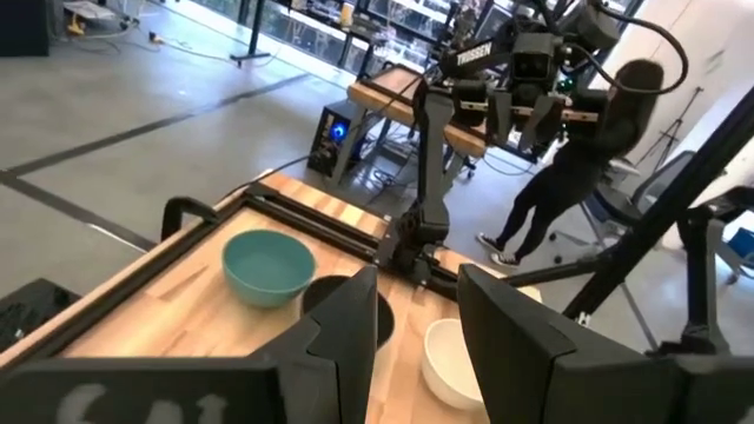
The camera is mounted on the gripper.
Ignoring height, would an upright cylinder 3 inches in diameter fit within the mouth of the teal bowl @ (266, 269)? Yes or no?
Yes.
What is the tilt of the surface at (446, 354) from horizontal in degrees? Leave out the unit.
42
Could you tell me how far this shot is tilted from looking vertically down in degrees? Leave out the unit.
60
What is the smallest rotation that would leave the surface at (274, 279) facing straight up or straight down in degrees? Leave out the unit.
21
